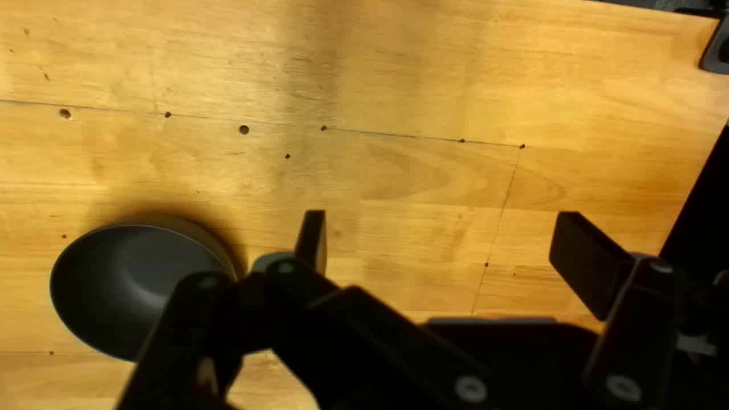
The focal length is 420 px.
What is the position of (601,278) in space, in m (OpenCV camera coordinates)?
(0.073, 0.022, 0.130)

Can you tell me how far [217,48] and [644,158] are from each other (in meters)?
0.48

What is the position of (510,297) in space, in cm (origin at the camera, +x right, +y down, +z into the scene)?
(18.6, 11.8, 54.3)

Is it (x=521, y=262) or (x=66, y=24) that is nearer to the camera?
(x=66, y=24)

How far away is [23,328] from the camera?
0.50 m

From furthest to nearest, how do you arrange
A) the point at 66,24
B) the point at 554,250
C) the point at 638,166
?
the point at 638,166 → the point at 66,24 → the point at 554,250

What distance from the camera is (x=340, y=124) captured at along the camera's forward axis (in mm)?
432

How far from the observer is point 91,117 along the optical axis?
0.41m

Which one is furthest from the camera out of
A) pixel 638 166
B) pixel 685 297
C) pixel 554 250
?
pixel 638 166

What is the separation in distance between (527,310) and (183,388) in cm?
54.8

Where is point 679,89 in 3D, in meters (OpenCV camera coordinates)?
(0.336, -0.126, 0.450)

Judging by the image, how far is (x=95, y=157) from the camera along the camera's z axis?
423mm

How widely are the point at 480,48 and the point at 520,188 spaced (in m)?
0.16

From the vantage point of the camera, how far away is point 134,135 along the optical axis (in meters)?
0.42

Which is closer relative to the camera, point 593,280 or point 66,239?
point 593,280

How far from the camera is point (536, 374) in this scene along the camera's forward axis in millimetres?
80

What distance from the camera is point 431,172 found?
1.518ft

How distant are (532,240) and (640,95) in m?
0.19

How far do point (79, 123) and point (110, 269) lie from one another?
0.503ft

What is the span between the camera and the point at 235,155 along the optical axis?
0.43m

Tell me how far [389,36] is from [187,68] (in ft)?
0.64

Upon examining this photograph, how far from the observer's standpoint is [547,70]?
429 mm

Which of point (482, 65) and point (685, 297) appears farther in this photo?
point (482, 65)
